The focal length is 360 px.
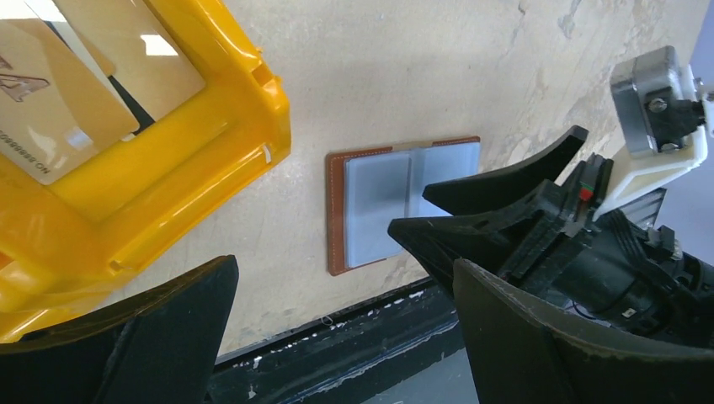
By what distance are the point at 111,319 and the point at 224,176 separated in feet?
0.376

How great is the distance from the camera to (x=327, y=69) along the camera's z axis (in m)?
0.245

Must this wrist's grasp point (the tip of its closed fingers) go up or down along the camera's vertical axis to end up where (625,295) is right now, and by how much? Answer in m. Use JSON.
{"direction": "down", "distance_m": 0.024}

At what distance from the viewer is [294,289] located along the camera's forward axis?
0.958 feet

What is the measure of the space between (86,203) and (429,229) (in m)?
0.196

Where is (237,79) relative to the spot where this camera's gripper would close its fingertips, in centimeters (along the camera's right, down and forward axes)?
(-4.9, -8.2, 1.6)

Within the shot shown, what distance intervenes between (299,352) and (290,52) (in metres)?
0.240

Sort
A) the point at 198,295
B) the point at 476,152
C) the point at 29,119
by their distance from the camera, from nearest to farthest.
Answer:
the point at 198,295
the point at 29,119
the point at 476,152

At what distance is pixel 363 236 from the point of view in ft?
0.993

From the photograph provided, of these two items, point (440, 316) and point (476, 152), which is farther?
point (440, 316)

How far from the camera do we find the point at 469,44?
12.03 inches

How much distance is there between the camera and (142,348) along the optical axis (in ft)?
0.270

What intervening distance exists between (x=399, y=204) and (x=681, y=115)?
0.641 feet

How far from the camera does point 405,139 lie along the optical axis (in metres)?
0.302

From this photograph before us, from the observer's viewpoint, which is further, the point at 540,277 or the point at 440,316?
the point at 440,316

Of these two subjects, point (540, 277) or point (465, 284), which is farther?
point (540, 277)

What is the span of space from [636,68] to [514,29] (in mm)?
200

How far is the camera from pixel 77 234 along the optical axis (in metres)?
0.171

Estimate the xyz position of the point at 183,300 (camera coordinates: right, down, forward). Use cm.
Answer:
(-5.1, 2.7, 10.2)

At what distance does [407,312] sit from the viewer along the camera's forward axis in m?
0.375

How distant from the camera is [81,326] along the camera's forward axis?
0.075 meters

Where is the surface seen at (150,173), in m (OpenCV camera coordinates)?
(-0.120, -0.018, 0.203)

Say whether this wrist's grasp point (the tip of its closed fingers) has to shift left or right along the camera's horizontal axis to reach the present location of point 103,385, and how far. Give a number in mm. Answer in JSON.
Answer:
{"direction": "left", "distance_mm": 43}

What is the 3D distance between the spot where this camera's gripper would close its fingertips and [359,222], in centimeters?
14.8

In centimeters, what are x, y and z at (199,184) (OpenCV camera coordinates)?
(-8.3, -1.0, 18.3)

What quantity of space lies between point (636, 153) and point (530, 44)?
22.7 centimetres

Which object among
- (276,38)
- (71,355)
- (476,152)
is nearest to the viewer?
(71,355)
